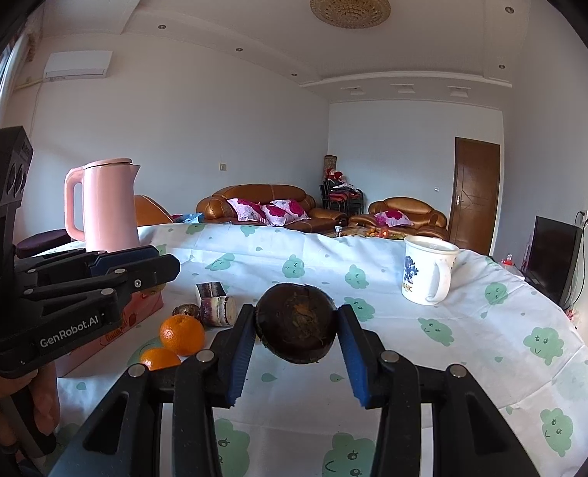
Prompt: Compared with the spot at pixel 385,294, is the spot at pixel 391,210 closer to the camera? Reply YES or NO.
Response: NO

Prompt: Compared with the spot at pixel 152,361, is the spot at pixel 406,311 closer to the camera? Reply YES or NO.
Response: NO

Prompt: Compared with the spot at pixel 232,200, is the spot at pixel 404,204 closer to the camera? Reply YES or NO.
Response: NO

